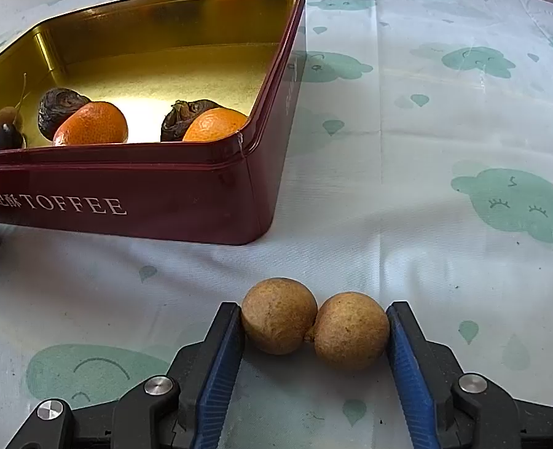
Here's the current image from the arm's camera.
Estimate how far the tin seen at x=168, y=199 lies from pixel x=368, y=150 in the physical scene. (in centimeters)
9.9 centimeters
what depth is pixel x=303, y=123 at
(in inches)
7.7 inches
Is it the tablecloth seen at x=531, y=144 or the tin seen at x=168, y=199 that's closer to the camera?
the tin
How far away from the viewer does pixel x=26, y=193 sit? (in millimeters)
146 millimeters
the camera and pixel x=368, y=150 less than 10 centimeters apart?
no
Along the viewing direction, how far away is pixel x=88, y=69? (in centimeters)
27.5 centimeters
